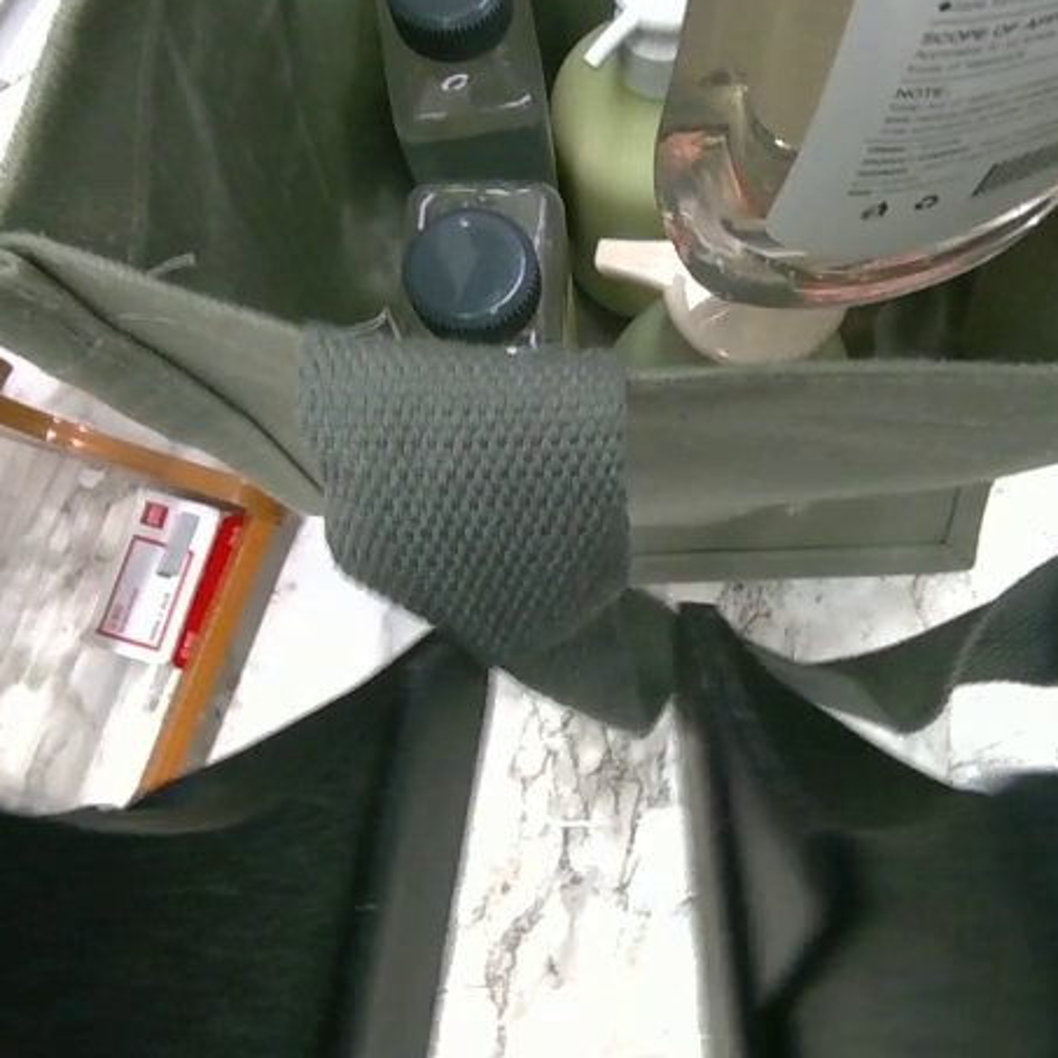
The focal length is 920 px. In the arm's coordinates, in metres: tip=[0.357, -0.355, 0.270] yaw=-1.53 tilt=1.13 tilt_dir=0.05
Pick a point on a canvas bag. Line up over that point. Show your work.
Canvas bag: at (188, 241)
Spot straight below the gripper: (580, 623)
Error right in the picture ≈ -0.069 m
Error up in the picture ≈ 0.067 m
Picture right, in the arm's axes = (cos(yaw), sin(yaw)) = (cos(-1.53), sin(-1.53)) = (0.041, -0.999)
Picture up, in the arm's axes = (-sin(yaw), cos(yaw)) = (0.999, 0.041)
Move = error right × picture right + error up × picture up = -0.069 × (0.041, -0.999) + 0.067 × (0.999, 0.041) = (0.064, 0.072) m
New position = tip + move = (0.357, -0.355) + (0.064, 0.072) = (0.421, -0.283) m
Distance to move = √(0.064² + 0.072²) = 0.096 m
Lined up before moving (within 0.02 m)? 0.096 ≥ 0.02, so no
